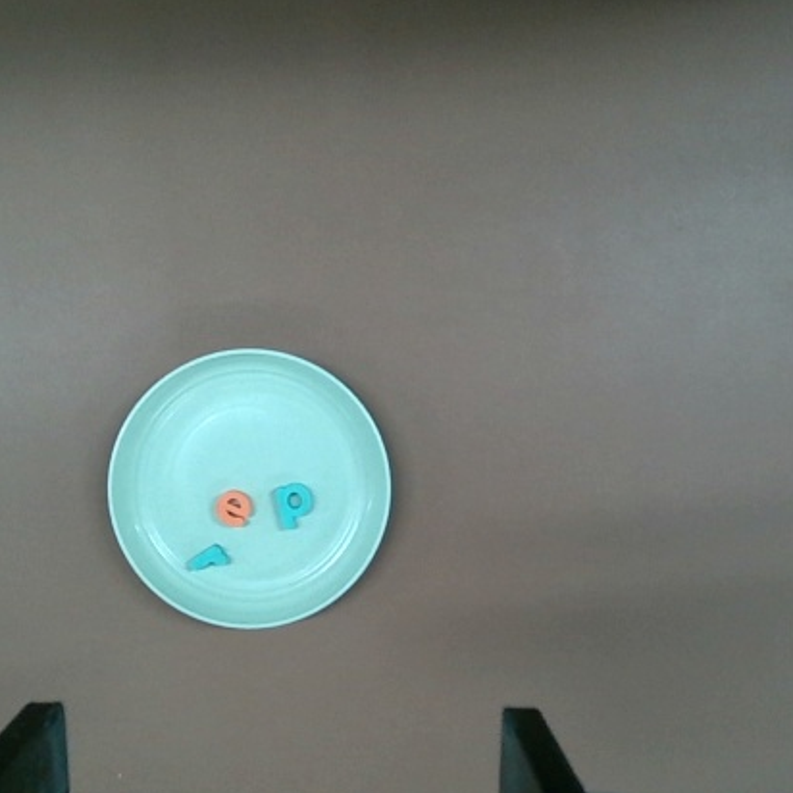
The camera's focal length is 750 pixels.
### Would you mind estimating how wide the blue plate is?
Approx. 19.9 cm

